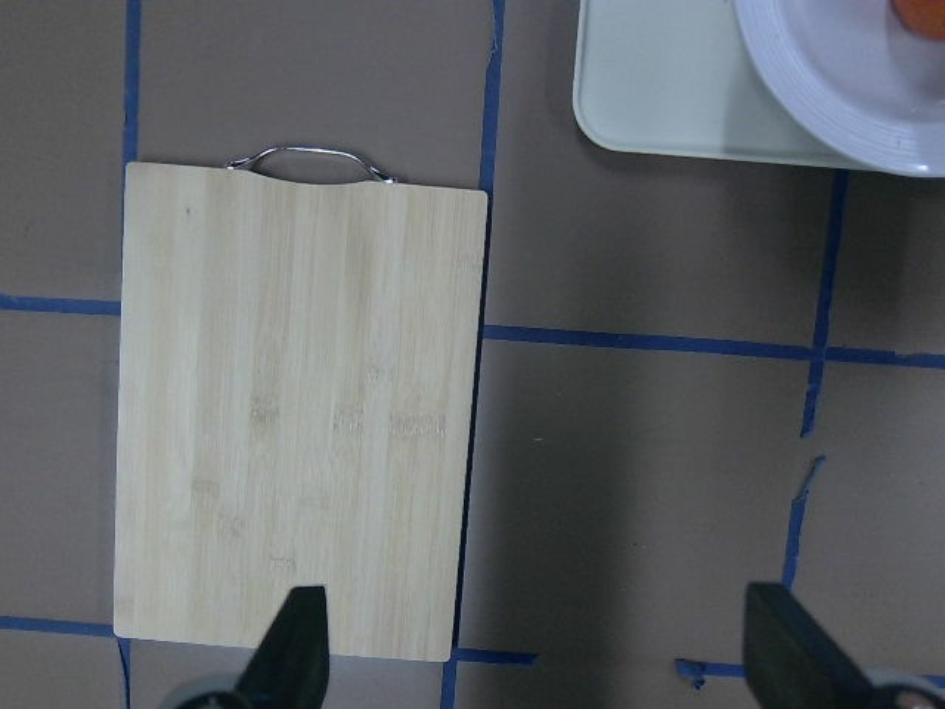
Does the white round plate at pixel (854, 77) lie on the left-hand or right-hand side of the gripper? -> right
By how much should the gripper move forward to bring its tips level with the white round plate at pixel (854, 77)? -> about 0.320 m
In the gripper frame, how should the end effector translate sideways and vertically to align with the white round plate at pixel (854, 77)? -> 0.235 m right, 0.208 m up
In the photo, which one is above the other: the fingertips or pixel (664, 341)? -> pixel (664, 341)
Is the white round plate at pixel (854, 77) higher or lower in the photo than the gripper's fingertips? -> higher
